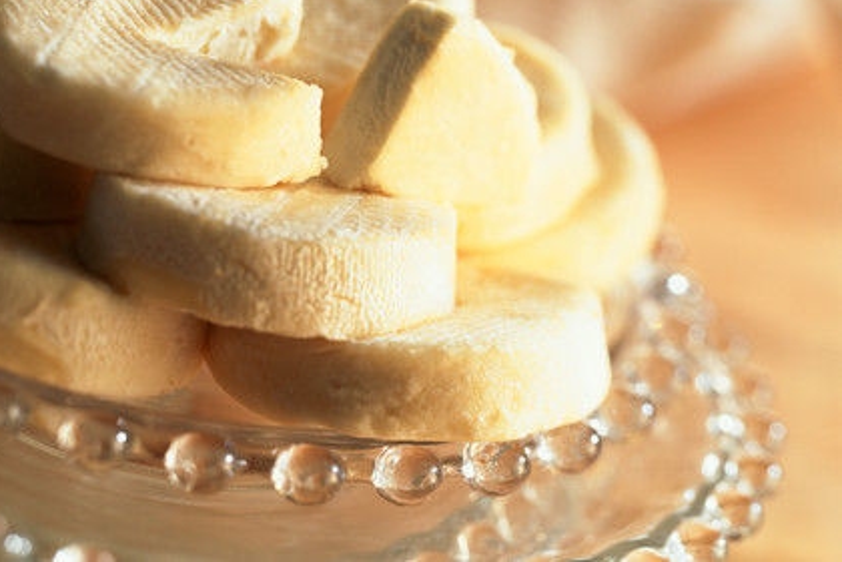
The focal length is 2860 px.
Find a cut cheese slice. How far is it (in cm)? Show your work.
Location: (436, 366)
Opposite edges: (223, 386), (604, 354)
Size in the image = √((604 − 223)² + (386 − 354)²) = 382 px
Physical size ≈ 6.2 cm
Depth = focal length × physical size / size in the image = 2860 × 6.2 / 382 = 46.4 cm
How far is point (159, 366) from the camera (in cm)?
46.2
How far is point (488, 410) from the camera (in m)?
0.464
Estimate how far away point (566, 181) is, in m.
0.544
